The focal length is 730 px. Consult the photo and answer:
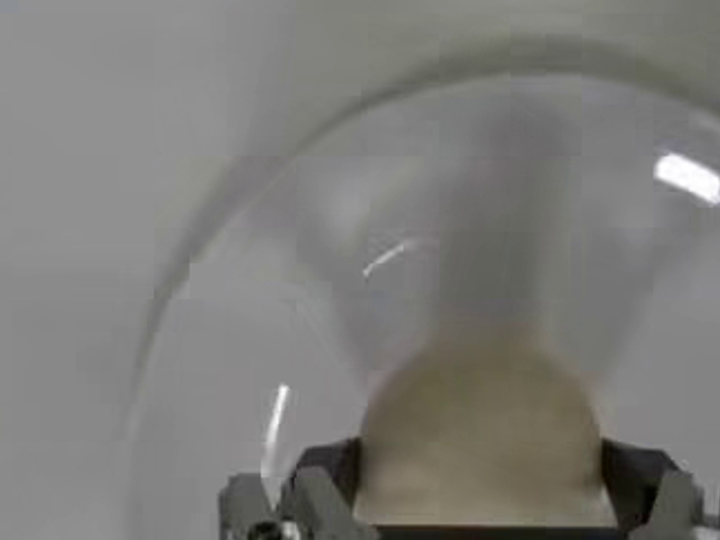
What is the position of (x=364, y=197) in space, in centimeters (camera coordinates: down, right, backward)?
(-2.7, 0.3, -27.6)

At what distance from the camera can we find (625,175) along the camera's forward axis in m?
0.28

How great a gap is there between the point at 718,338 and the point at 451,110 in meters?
0.14

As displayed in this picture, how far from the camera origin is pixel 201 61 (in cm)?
29.6

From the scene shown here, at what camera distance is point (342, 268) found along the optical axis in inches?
11.08

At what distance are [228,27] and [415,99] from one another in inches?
3.28

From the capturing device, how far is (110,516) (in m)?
0.29

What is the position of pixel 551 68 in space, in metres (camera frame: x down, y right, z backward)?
(-0.082, 0.079, -0.292)

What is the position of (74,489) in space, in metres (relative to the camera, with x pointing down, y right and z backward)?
(0.085, -0.109, -0.295)

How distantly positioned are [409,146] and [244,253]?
0.07 meters

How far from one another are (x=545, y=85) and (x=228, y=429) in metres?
0.17

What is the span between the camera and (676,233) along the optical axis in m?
0.28

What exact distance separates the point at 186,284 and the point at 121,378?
2.13 inches

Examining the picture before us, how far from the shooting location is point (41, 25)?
0.978ft

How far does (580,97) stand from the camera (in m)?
0.27

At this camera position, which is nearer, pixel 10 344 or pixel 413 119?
pixel 413 119

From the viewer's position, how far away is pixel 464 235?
28.3 centimetres

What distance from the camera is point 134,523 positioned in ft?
0.91

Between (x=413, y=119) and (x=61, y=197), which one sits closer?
(x=413, y=119)

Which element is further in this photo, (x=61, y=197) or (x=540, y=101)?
(x=61, y=197)
